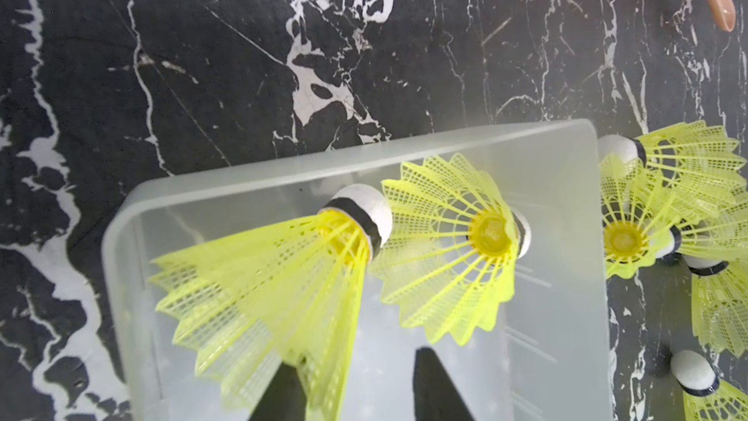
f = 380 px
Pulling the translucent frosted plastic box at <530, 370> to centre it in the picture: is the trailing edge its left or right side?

Right

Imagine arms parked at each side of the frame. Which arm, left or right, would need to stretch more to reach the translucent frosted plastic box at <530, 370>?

Left

